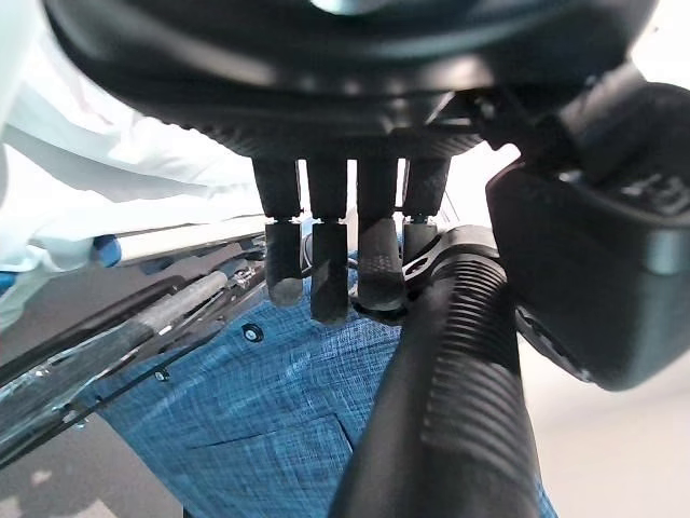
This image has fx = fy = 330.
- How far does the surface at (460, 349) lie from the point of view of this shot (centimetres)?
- 7.3 centimetres.
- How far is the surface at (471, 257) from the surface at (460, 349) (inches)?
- Looks like 1.9 inches.
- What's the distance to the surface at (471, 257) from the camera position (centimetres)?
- It's 11.4 centimetres away.
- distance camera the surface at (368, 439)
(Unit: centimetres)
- Looks like 6.2 centimetres.
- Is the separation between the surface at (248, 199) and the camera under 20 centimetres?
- no
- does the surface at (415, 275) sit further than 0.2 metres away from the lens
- no
